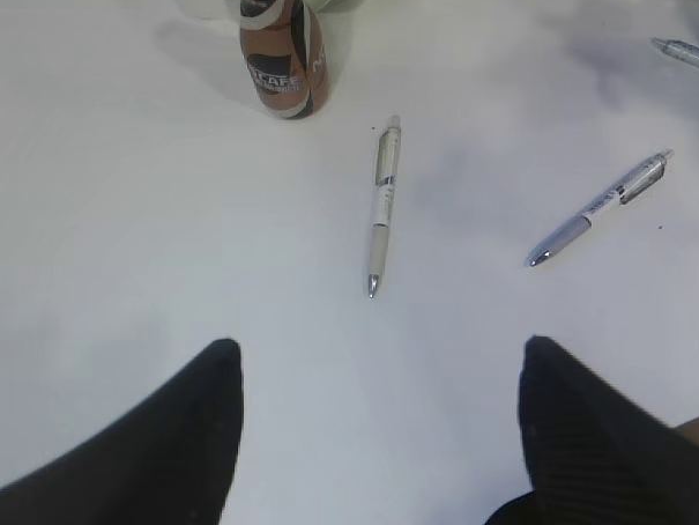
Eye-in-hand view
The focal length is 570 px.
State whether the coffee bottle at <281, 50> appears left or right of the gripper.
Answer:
left
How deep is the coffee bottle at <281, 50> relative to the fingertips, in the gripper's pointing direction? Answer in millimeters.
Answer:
about 290 millimeters
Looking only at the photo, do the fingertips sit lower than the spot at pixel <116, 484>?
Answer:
no
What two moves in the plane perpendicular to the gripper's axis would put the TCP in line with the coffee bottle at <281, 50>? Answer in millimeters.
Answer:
63 millimeters left, 48 millimeters up
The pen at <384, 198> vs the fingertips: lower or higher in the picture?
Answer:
higher
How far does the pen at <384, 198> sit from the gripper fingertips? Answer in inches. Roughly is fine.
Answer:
about 12 inches
